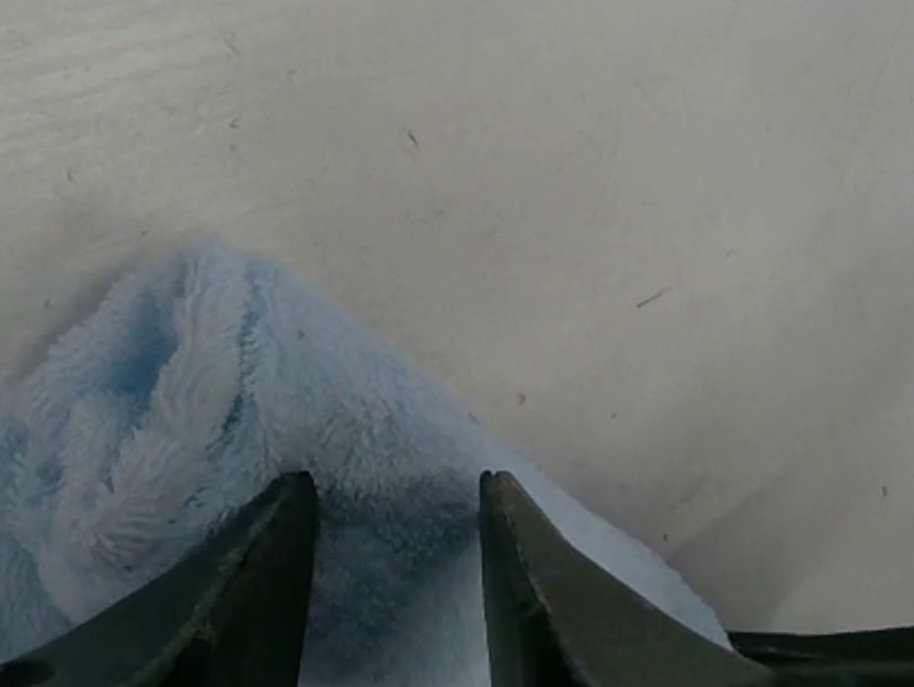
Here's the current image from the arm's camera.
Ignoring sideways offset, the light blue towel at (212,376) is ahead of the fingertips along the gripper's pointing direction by 1.1 cm.
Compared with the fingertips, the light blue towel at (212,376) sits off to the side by 3.0 cm left.
